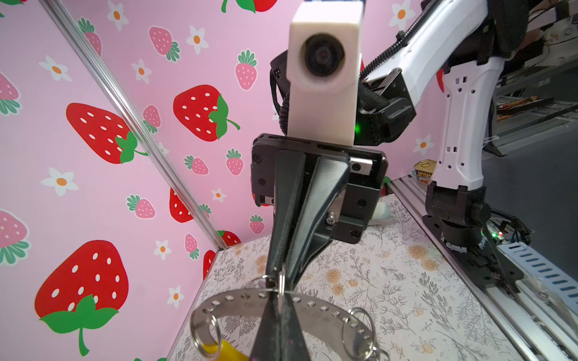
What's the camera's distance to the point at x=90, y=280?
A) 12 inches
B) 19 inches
B)

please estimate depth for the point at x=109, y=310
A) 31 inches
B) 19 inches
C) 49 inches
B)

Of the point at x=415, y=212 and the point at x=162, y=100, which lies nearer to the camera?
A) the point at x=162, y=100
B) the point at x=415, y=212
B)

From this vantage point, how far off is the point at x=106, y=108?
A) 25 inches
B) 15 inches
A)

